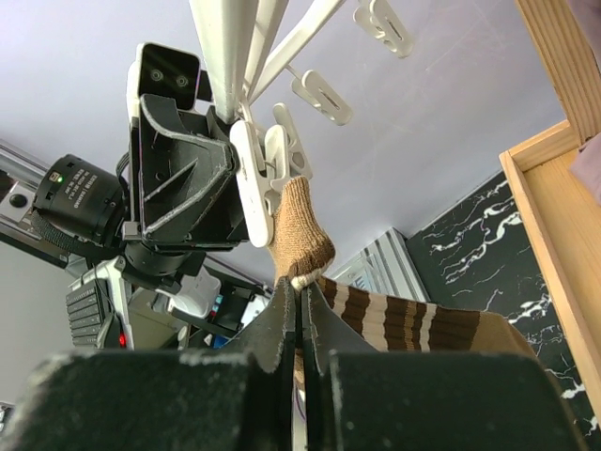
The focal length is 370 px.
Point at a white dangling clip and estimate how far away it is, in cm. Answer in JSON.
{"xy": [310, 86], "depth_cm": 27.7}
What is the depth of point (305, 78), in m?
0.274
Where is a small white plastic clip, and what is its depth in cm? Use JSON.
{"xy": [374, 16], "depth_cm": 26.4}
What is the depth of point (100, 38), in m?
0.507
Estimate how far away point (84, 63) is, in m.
0.527
